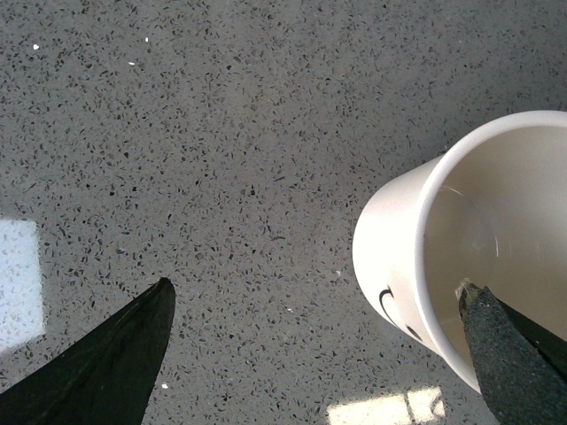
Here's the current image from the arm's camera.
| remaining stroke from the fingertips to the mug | 8.4 cm |
